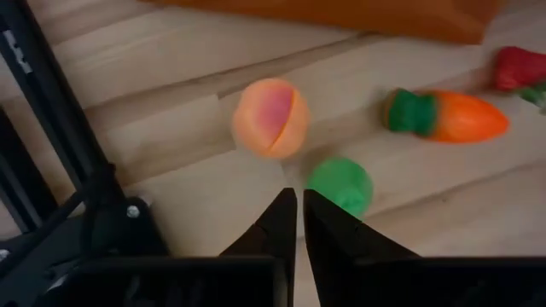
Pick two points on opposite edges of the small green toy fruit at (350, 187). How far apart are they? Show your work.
Actual size ≈ 4.5 cm
Opposite edges: (316, 167), (371, 199)
Size in the image = sqrt((371 - 316)^2 + (199 - 167)^2) = 64 px
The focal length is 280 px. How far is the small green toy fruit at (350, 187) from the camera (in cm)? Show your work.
Distance = focal length * actual size / size in the image = 280 * 4.5 / 64 = 19.7 cm
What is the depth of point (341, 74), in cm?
21.6
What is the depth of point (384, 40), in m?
0.211
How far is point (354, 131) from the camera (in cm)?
22.7
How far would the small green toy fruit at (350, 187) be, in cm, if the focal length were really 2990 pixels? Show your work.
Distance = focal length * actual size / size in the image = 2990 * 4.5 / 64 = 210.2 cm
